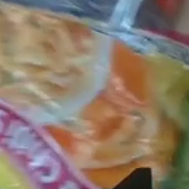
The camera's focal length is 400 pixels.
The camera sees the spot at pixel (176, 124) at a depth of 13 centimeters.
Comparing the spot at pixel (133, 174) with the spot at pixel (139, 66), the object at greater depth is the spot at pixel (139, 66).
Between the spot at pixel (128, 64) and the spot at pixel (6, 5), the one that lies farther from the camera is the spot at pixel (6, 5).
